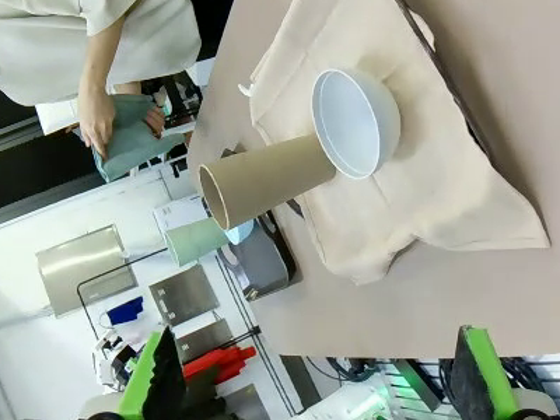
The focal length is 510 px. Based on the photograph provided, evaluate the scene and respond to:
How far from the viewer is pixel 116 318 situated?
4376 millimetres

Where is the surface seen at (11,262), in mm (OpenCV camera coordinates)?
(-2516, 503, 4308)

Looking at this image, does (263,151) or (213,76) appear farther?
(213,76)

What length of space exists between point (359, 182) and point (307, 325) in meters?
0.473

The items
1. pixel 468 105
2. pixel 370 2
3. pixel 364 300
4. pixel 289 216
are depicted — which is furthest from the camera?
pixel 289 216

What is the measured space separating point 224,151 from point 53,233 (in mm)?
4084

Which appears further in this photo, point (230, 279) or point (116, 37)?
point (230, 279)

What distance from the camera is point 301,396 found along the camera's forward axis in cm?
456.6

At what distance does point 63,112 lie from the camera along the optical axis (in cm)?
342.5

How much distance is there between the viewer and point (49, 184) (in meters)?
4.694

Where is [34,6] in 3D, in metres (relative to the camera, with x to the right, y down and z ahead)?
(-0.486, -0.393, 0.861)

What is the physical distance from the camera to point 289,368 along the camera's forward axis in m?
4.609

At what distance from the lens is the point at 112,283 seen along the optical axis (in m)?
4.477

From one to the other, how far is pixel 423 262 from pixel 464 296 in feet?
0.214

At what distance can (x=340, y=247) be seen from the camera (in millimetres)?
700

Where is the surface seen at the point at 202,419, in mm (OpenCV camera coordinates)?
(-719, 1904, 4339)

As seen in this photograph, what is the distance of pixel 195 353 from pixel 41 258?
1686mm

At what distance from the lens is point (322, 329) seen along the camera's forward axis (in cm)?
93.3

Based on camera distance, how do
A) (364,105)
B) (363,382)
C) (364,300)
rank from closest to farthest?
(364,105) → (364,300) → (363,382)

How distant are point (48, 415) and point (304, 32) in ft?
14.641

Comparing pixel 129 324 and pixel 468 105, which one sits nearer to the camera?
pixel 468 105

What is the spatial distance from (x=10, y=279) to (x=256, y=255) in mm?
4026

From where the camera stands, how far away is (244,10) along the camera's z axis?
0.729m
